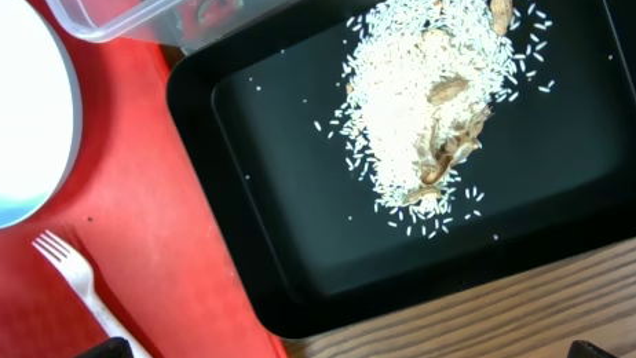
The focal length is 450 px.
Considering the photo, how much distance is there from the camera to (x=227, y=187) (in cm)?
29.9

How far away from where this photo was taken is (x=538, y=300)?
0.905ft

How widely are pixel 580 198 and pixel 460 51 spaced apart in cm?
11.6

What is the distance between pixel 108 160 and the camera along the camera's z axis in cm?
33.7

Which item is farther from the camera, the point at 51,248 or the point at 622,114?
the point at 51,248

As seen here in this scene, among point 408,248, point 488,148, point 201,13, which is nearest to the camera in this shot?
point 201,13

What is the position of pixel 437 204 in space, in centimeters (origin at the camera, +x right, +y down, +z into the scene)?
(7.7, 1.6, 28.3)

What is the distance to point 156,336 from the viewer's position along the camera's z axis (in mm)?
347

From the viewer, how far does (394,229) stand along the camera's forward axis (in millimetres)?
292

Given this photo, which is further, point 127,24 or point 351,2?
point 351,2

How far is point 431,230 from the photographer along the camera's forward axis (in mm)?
286

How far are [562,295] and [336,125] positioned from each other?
0.595 ft

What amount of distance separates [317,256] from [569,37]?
0.207 m

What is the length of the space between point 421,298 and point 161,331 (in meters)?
0.205

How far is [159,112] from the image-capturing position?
12.70 inches

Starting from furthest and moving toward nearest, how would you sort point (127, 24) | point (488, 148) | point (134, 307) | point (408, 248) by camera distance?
point (134, 307) > point (408, 248) > point (488, 148) > point (127, 24)

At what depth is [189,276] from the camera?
1.093 ft

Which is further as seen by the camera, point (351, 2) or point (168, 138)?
point (168, 138)

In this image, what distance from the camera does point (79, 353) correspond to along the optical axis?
376 millimetres

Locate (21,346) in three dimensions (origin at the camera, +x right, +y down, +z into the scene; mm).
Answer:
(-246, 139, 380)

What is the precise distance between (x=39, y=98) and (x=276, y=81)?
0.179 m

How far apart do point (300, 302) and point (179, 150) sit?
0.136 metres

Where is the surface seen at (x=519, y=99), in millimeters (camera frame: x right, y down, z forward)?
(122, -48, 263)
